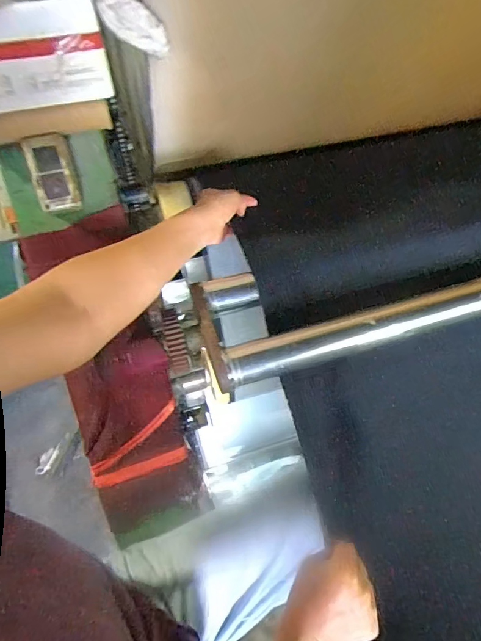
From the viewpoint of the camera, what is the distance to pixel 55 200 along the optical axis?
1.478 ft

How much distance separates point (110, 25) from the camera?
388mm

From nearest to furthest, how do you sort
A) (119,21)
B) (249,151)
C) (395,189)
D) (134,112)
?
(119,21), (134,112), (395,189), (249,151)

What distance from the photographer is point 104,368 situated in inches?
18.71

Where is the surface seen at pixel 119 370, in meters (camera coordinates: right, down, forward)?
(-0.144, 0.060, 0.484)

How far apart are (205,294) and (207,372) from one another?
440 mm

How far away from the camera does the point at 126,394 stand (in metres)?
0.506

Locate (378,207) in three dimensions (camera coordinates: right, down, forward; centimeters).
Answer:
(25.2, -20.7, 74.6)

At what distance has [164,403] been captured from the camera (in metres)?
0.541

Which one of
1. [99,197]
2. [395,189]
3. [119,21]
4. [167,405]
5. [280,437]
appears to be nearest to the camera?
[119,21]

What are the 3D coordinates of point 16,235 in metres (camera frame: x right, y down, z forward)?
(-0.268, -0.102, 0.488)

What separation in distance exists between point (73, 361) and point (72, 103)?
26.1 centimetres

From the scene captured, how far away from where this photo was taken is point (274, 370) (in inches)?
18.94

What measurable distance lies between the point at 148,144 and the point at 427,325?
0.542 meters

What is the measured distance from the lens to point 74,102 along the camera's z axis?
413 mm

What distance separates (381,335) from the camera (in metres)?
0.507

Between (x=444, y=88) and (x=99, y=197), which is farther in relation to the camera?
(x=444, y=88)

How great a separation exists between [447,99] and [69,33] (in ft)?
2.513

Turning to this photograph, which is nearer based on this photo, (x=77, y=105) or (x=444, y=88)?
(x=77, y=105)

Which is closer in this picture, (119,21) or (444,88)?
(119,21)

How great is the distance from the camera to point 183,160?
75.4 cm

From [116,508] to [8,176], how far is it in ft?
1.467

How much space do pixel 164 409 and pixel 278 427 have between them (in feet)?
1.659
